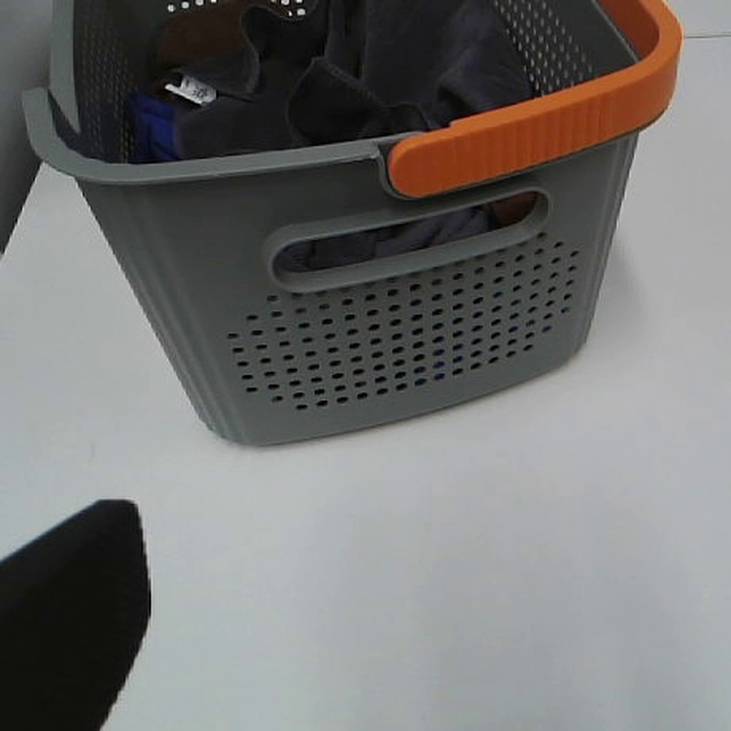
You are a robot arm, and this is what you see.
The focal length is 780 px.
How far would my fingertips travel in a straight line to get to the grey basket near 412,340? Approx. 10.2 in.
